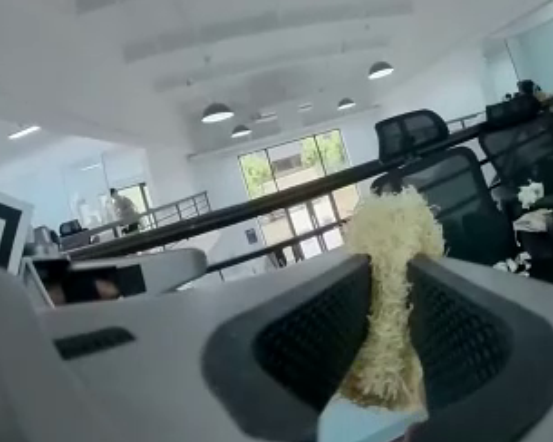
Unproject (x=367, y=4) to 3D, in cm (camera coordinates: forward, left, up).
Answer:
(347.2, -131.3, 365.0)

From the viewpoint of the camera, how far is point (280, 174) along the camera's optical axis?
23.111 ft

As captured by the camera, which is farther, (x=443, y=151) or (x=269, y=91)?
(x=269, y=91)

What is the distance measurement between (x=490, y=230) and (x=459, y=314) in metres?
1.139

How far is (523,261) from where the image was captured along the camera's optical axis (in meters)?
0.863

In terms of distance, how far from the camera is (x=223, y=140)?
7139 millimetres

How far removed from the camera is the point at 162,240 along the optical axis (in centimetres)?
131.3

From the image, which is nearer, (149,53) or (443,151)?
(443,151)

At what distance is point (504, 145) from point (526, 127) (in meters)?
0.180

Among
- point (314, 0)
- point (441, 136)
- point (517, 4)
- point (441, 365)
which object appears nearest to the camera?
point (441, 365)

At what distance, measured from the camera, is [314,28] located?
404.0cm

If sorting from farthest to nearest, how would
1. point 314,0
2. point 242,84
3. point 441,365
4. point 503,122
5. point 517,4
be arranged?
1. point 242,84
2. point 314,0
3. point 517,4
4. point 503,122
5. point 441,365

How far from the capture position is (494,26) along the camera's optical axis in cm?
221.4

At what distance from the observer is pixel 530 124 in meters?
1.001

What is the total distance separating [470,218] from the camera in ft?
3.035

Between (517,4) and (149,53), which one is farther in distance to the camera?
(149,53)

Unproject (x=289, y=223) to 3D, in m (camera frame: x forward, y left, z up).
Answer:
(8.166, -0.351, -0.082)

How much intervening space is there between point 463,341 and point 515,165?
157.5 cm

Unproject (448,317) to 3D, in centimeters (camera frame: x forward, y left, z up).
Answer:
(7.9, -5.1, -3.5)

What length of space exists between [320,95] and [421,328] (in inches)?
277.62

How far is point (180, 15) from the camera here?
3356 mm

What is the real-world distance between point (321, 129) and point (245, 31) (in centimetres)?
349.6

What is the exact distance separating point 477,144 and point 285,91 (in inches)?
228.99
